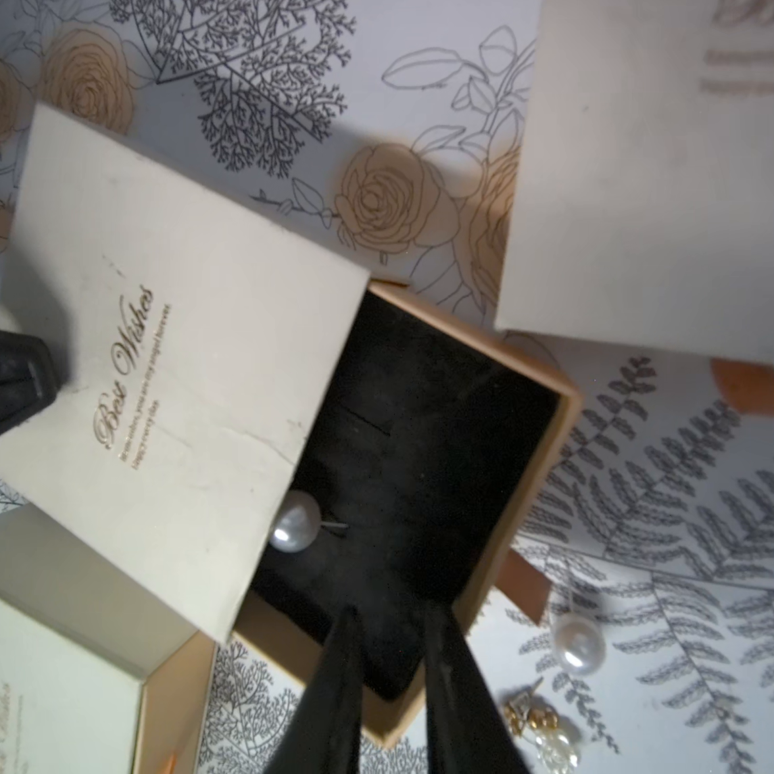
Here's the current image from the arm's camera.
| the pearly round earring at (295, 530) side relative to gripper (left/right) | left |
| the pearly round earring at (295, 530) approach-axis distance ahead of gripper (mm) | 19 |
